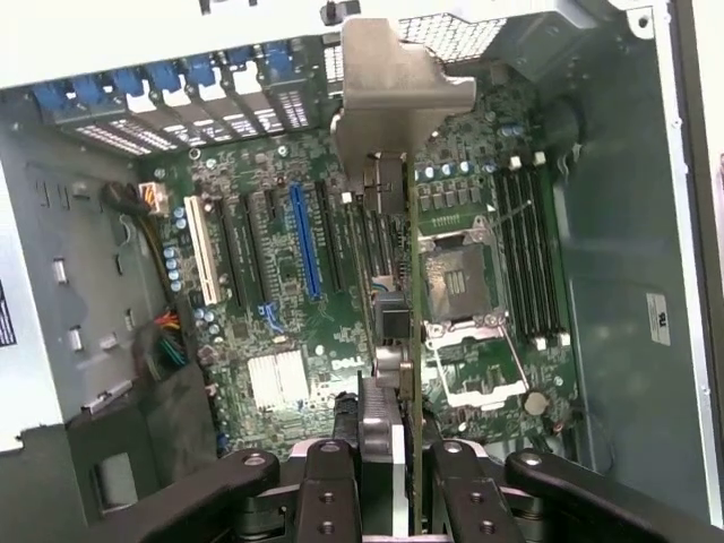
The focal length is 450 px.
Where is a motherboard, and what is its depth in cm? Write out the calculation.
Position in the image: (279, 263)
Endpoints: (190, 330), (557, 249)
Apparent size = √((557 − 190)² + (330 − 249)²) = 376 px
Physical size ≈ 30.8 cm
Distance from the camera = focal length × physical size ÷ apparent size = 450 × 30.8 ÷ 376 = 36.9 cm
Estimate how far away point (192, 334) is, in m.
0.35
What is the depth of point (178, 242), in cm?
35.7
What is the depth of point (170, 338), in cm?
32.9
